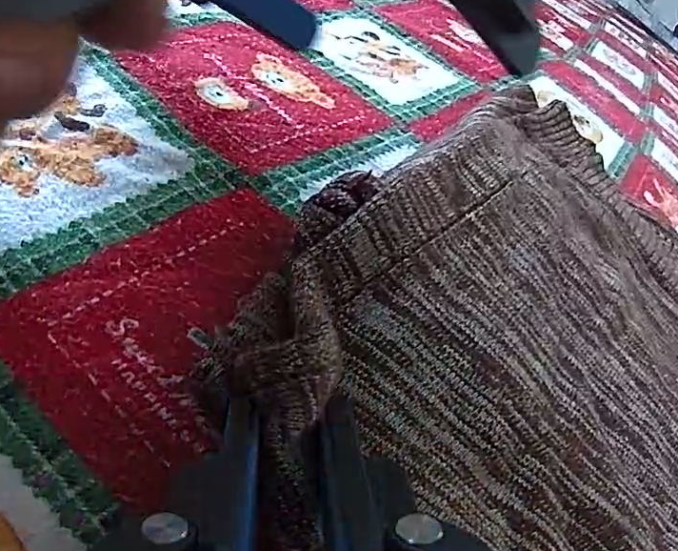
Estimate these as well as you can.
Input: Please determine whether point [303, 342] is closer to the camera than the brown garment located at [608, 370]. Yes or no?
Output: yes
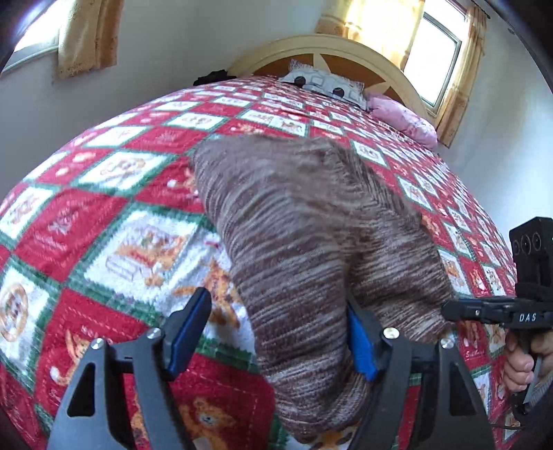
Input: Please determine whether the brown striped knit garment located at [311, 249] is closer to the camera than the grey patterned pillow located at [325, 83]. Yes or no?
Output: yes
